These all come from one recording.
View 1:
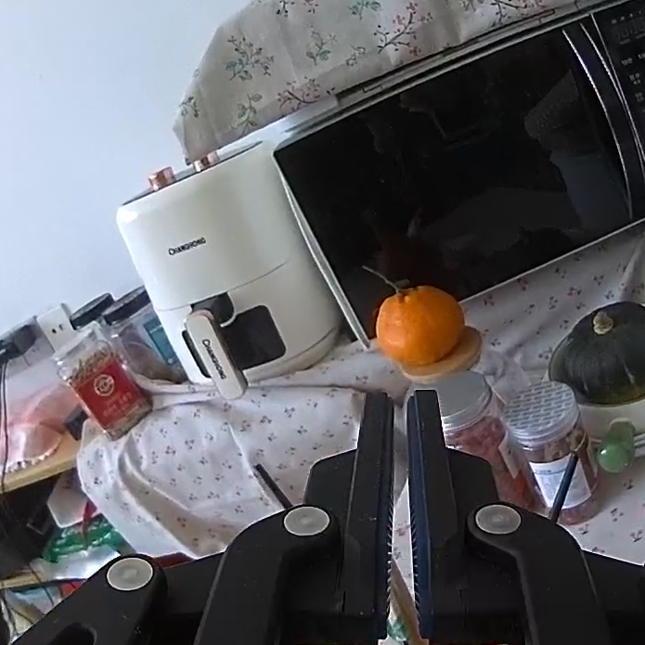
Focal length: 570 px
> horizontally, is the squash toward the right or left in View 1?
right
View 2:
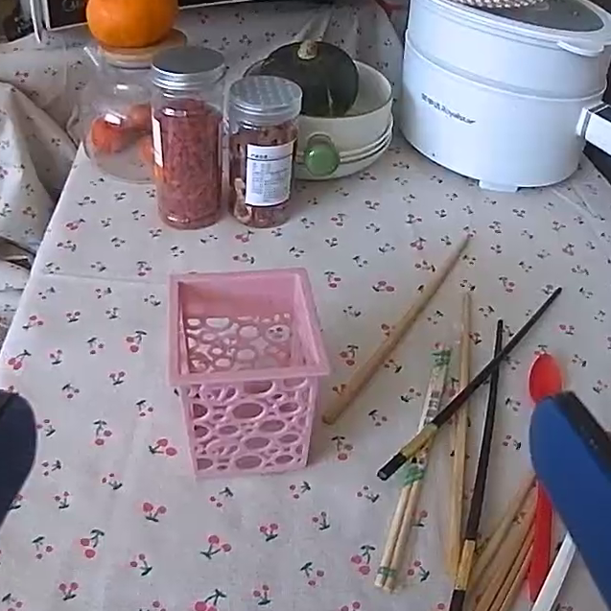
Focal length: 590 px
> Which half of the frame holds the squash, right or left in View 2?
left
